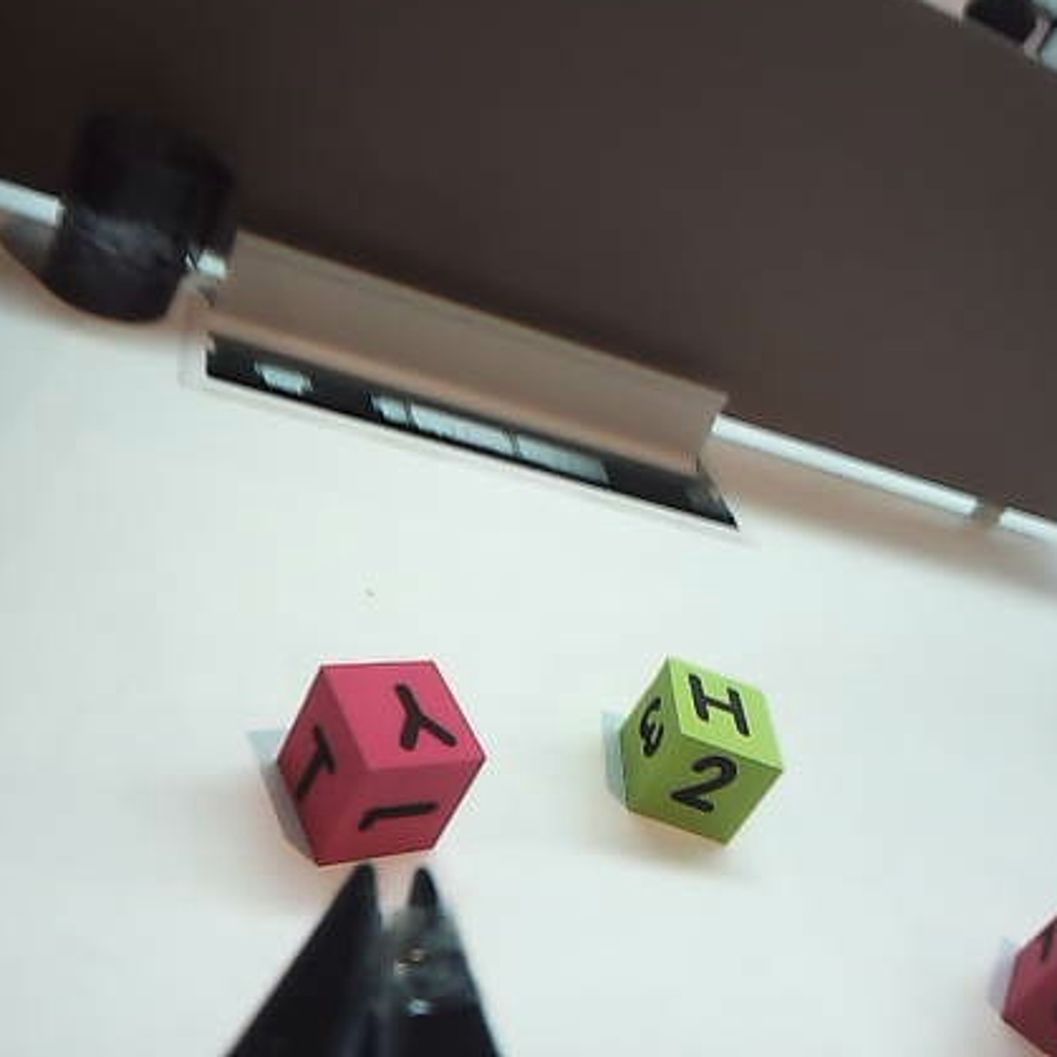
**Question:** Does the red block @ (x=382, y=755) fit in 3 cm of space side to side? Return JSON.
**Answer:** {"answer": false}

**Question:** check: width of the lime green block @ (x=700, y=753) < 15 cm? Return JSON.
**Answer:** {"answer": true}

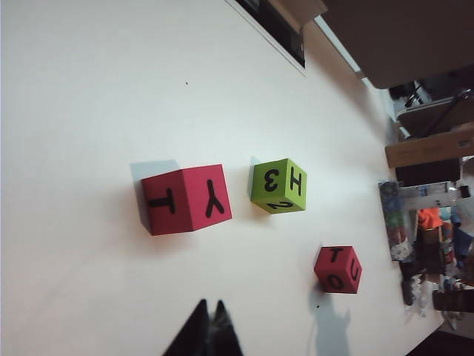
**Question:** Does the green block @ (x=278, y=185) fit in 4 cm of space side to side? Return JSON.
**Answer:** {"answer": false}

